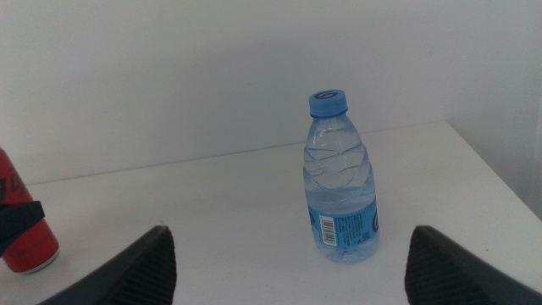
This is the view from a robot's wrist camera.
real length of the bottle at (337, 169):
16.2 centimetres
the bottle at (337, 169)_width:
6.0 centimetres
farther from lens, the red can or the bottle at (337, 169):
the red can
